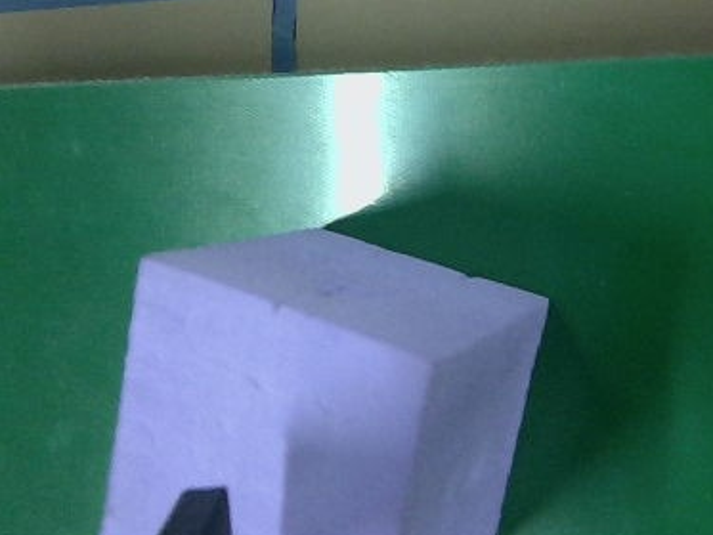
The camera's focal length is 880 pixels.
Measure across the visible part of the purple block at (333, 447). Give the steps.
Real size ~ 8.0 cm
Edges: (124, 400), (504, 487)
Apparent size = sqrt((504 - 124)**2 + (487 - 400)**2) = 390 px
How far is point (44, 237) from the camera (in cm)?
25.0
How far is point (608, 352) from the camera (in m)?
0.185
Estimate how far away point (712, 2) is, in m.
0.239
